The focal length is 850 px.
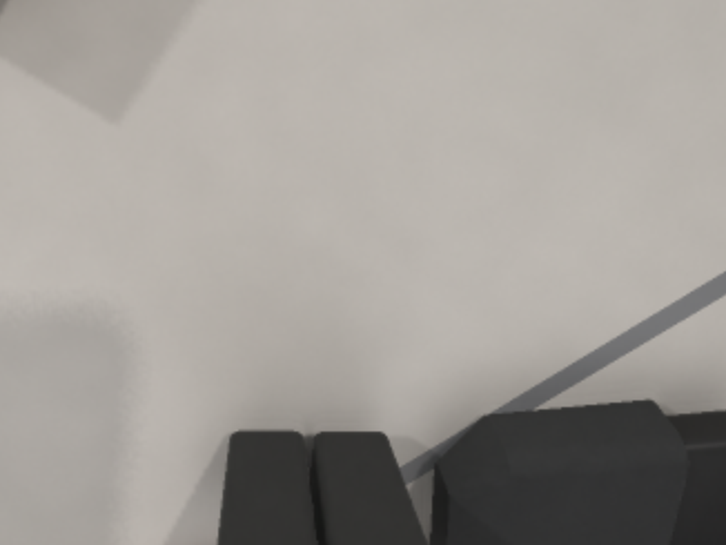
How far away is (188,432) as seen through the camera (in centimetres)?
10.0

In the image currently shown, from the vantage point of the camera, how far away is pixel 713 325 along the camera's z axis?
4.16 inches

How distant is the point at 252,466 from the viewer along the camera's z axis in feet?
0.306

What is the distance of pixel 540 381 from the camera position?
105 mm

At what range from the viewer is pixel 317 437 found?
0.099 m

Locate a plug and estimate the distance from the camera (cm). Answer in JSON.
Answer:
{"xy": [595, 514], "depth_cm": 10.4}

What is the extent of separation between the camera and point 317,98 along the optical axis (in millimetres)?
81

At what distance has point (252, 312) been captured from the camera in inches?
3.64

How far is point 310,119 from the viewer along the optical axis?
0.082m
